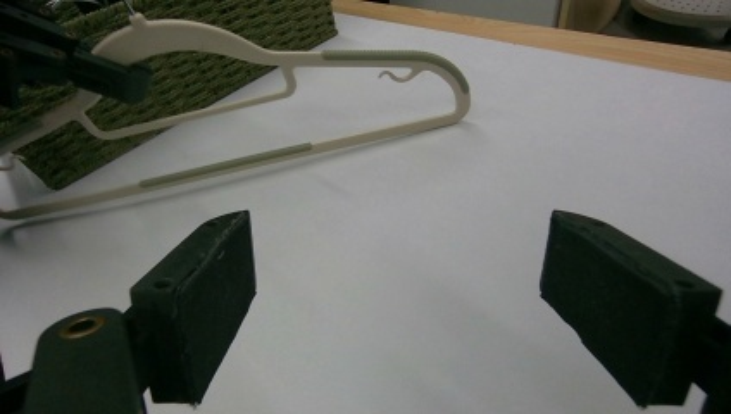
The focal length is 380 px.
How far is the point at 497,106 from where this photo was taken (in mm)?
323

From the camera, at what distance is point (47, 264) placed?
0.28 m

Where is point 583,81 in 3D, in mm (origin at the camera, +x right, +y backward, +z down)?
(191, -325, -109)

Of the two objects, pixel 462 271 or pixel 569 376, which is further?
pixel 462 271

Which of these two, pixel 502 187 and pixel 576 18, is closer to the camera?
pixel 502 187

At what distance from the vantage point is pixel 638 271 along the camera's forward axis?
0.242 feet

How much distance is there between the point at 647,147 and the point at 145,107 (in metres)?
0.44

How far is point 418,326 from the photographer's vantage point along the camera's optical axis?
7.83 inches

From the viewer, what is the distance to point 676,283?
67 mm

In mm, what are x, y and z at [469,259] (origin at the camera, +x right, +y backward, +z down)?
(62, -222, 31)

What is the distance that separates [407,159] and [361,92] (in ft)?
0.41

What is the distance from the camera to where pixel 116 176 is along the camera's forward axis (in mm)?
353

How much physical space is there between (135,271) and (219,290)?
229 mm

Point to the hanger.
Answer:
(345, 56)

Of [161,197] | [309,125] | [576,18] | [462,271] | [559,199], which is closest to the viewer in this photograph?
[462,271]

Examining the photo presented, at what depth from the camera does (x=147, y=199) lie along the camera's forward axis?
1.047 feet

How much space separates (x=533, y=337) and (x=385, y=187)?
0.14m

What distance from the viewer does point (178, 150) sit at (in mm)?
367
